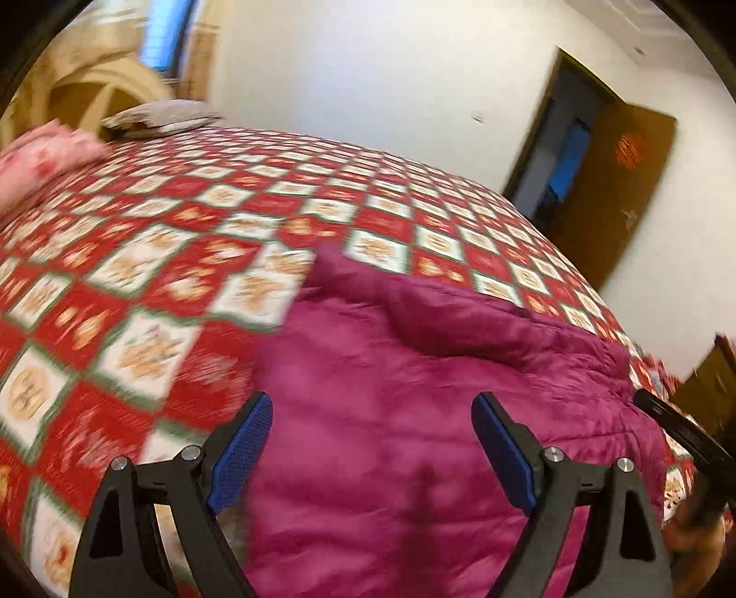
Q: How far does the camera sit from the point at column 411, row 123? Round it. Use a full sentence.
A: Seen from the camera, the point at column 411, row 123 lies at a depth of 159 cm.
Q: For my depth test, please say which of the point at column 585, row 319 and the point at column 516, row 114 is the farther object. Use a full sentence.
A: Out of the point at column 585, row 319 and the point at column 516, row 114, the one further from the camera is the point at column 516, row 114.
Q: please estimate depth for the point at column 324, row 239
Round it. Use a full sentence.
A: The camera's distance to the point at column 324, row 239 comes out to 37 cm.
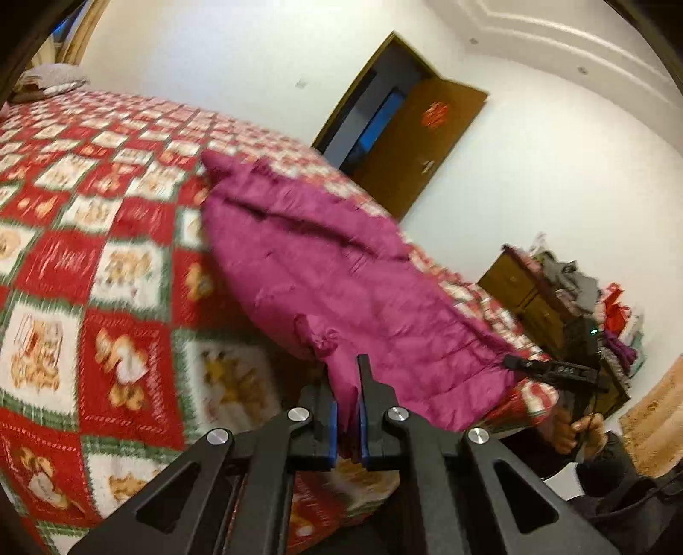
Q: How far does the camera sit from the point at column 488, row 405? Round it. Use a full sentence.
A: Seen from the camera, the point at column 488, row 405 lies at a depth of 26 cm.
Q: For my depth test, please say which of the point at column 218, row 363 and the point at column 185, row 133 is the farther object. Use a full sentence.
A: Out of the point at column 218, row 363 and the point at column 185, row 133, the one further from the camera is the point at column 185, row 133.
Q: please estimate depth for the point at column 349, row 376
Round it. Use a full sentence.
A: The camera's distance to the point at column 349, row 376 comes out to 11 cm.
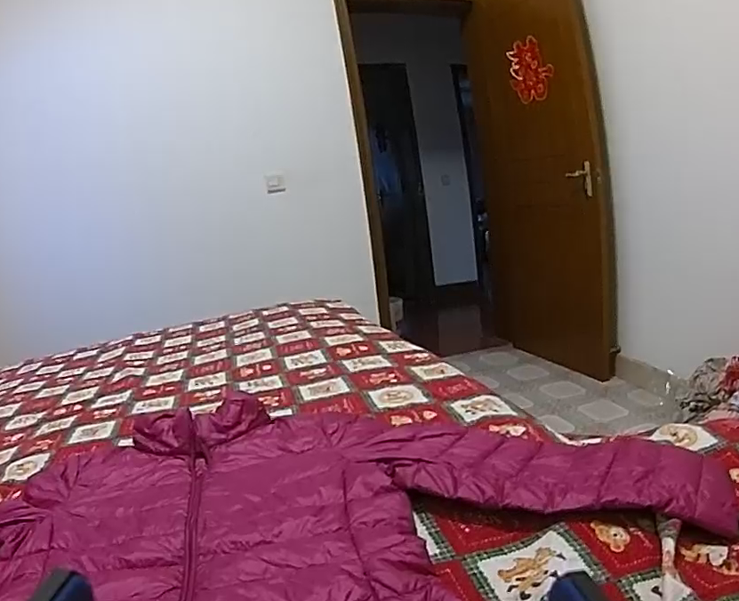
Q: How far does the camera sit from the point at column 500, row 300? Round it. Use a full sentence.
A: Seen from the camera, the point at column 500, row 300 lies at a depth of 300 cm.
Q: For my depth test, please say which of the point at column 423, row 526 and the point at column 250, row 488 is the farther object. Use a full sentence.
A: Out of the point at column 423, row 526 and the point at column 250, row 488, the one further from the camera is the point at column 250, row 488.
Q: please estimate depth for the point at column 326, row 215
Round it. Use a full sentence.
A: The camera's distance to the point at column 326, row 215 comes out to 250 cm.
